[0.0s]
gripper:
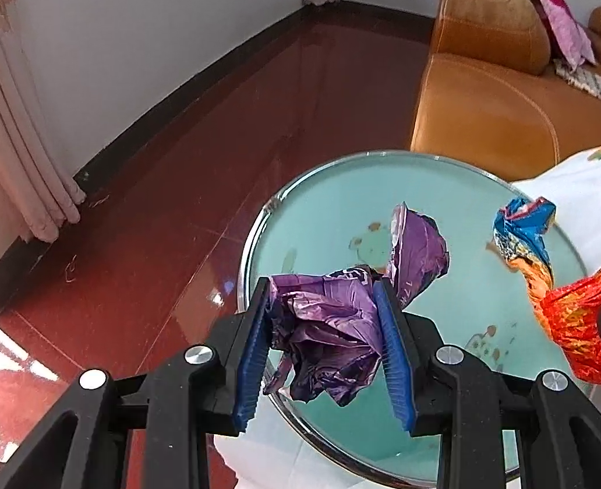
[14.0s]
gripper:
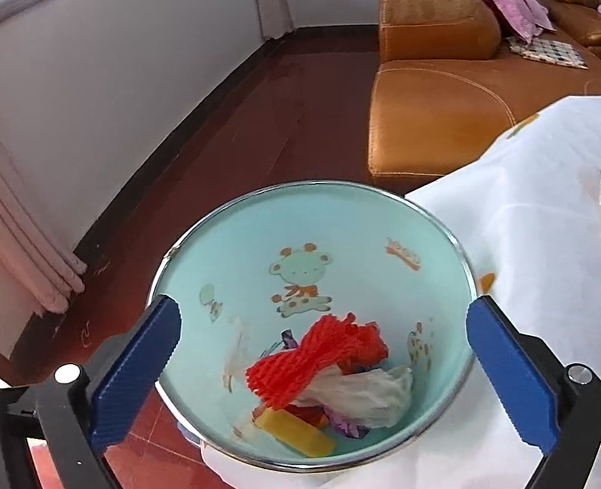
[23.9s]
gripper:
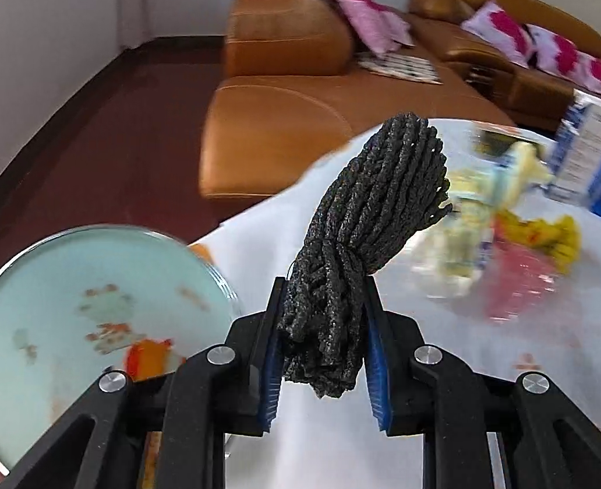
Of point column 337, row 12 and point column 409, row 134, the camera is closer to point column 409, row 134.
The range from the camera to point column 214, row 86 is 1.91 m.
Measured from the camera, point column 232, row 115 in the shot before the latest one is 1.77 m away.
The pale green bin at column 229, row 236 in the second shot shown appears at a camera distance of 0.30 m.
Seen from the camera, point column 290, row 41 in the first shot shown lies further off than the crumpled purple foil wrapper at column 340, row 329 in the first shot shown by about 1.81 m.
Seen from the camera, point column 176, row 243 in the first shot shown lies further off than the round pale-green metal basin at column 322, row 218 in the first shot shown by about 0.69 m.
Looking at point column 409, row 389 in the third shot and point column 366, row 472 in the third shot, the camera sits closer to point column 409, row 389 in the third shot.
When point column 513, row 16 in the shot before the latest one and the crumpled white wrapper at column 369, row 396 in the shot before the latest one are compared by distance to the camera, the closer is the crumpled white wrapper at column 369, row 396 in the shot before the latest one.
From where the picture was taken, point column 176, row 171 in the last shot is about 1.34 m away.
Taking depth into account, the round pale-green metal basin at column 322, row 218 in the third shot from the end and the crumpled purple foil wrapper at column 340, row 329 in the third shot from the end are 0.15 m apart.
